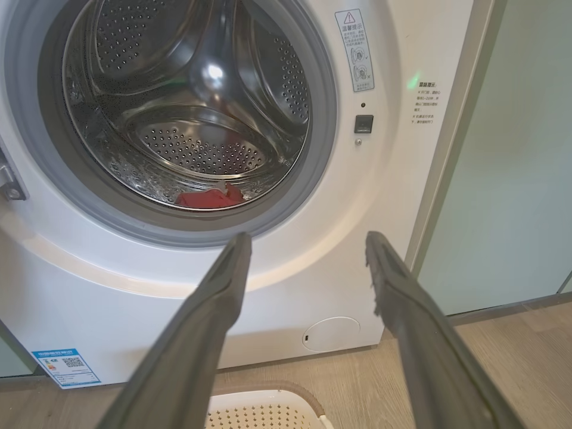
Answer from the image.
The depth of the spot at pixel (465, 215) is 42 centimeters.
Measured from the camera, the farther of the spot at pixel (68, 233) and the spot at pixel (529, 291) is the spot at pixel (529, 291).
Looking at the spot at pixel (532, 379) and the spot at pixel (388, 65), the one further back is the spot at pixel (532, 379).
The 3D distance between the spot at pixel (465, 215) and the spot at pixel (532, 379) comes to 43 centimeters.
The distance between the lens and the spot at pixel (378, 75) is 31 centimeters.
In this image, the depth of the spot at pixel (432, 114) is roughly 32 centimeters.
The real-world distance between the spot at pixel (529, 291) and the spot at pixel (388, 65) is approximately 62 centimeters.
